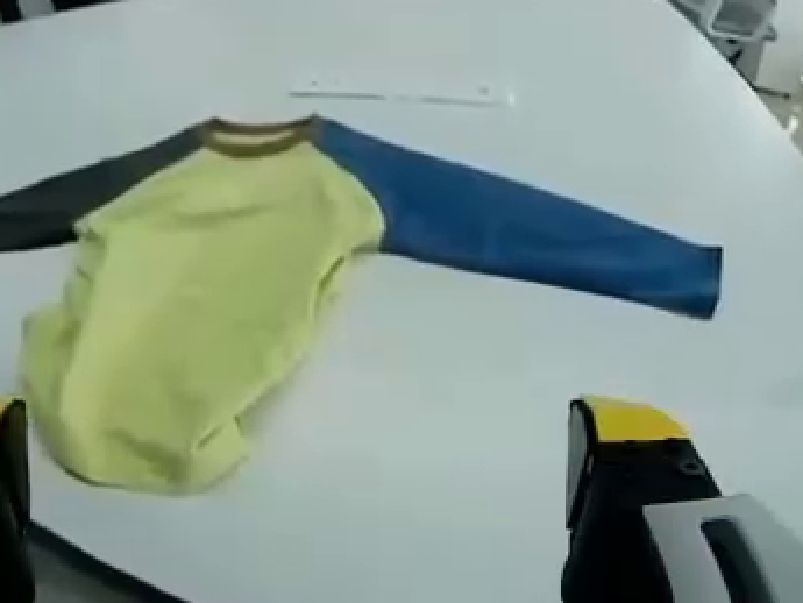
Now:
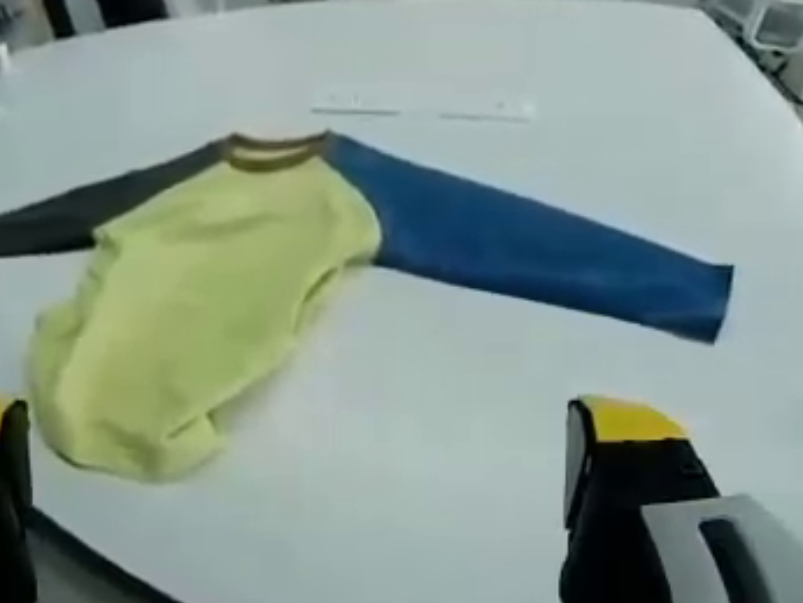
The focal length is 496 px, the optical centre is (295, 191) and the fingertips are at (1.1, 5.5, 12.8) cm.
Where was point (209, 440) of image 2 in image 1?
[236, 446]
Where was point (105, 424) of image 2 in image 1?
[117, 435]
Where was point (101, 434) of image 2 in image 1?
[114, 446]
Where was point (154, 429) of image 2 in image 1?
[177, 438]
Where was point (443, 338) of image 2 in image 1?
[456, 325]
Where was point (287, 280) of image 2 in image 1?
[295, 271]
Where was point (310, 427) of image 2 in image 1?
[324, 422]
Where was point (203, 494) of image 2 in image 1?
[227, 502]
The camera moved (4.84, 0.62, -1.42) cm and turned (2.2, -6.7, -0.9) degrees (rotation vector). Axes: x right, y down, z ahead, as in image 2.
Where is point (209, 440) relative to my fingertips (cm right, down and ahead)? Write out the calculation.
Match in image 1: (236, 446)
Lens distortion: large, but it mostly cancels out here
With the camera's turn undone = (236, 446) rotated by (-2.2, 6.7, 0.9) degrees = (289, 468)
Parallax in x = 289 - 209 = 80 px
Pixels from centre = 289 - 295 = -6 px
Depth = (focal length * move right - pixels from centre * move ahead) / parallax = (496 * 4.84 - (-6) * (-1.42)) / 80 = (2400.64 - 8.52) / 80 = 2392.12 / 80 = 29.9 cm
Right of the camera ~ -5.8 cm
Down from the camera ~ 16.7 cm
From the fingertips = (right, down, depth) - fingertips = (-5.8, 16.7, 29.9) - (1.1, 5.5, 12.8) = (-6.9, 11.2, 17.1) cm
Between the fingers? no
